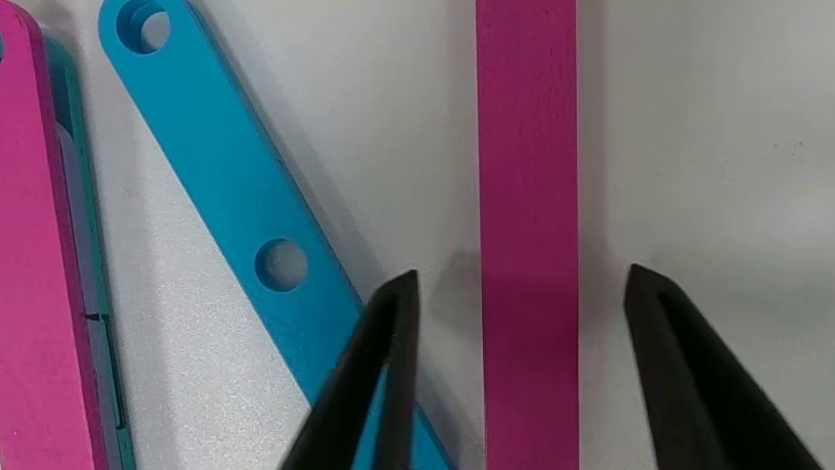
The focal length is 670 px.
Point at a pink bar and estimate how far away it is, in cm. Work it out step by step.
Pixel: (545, 174)
Opposite edges: (481, 255), (577, 253)
Span in the image = sqrt((577 - 481)**2 + (255 - 253)**2) = 96 px
Physical span ~ 1.7 cm
Distance = focal length * physical span / span in the image = 670 * 1.7 / 96 = 11.9 cm
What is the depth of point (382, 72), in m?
0.127
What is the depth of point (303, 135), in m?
0.129
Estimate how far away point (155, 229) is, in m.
0.133
